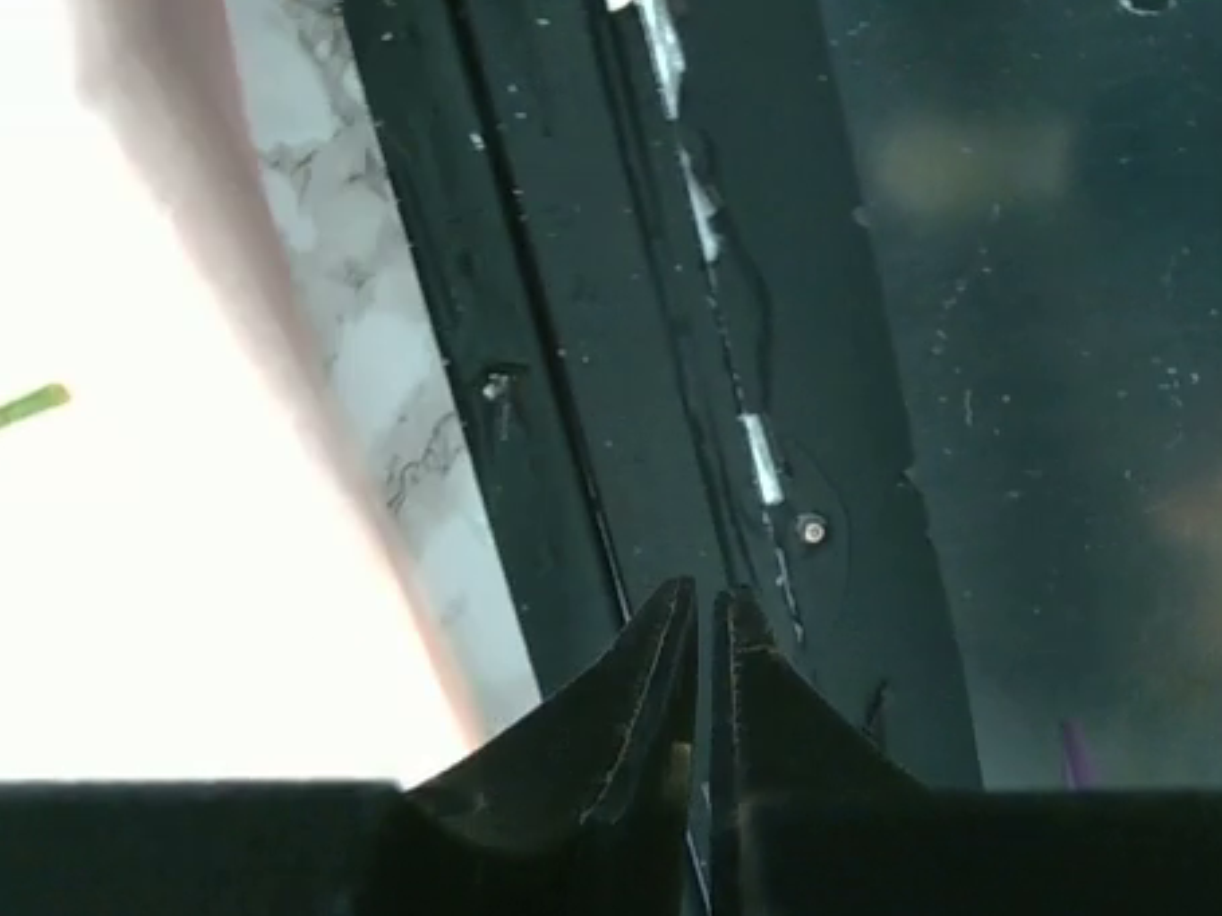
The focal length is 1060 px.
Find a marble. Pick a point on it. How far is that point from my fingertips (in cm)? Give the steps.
Where the fingertips would meet: at (703, 605), depth ≈ 14.9 cm
Marble: at (320, 165), depth ≈ 34.1 cm
Ahead = object depth − fingertip depth = 34.1 − 14.9 = 19.2 cm
Right of the fingertips ≈ -13.3 cm
Down from the fingertips ≈ -11.9 cm
Straight-line distance = √(ahead² + right² + down²) = √(19.2² + (-13.3)² + (-11.9)²) = 26.2 cm
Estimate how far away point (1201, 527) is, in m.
0.450
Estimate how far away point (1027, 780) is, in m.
0.448
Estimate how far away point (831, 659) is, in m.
0.415
